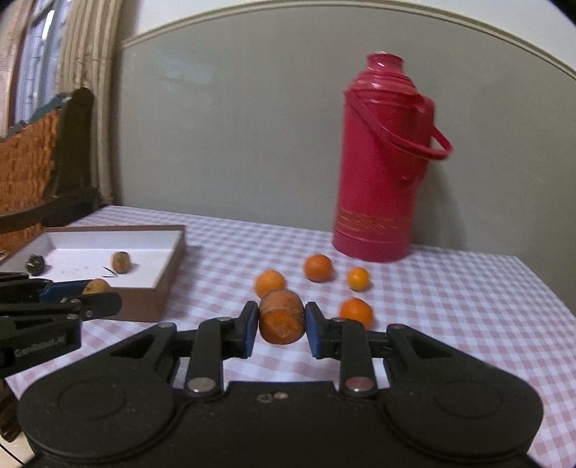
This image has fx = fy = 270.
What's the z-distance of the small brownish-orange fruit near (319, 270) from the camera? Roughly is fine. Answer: Approx. 368 millimetres
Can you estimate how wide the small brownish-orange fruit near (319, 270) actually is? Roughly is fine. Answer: Approx. 41 millimetres
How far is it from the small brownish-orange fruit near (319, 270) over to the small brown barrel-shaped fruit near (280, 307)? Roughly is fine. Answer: Approx. 245 millimetres
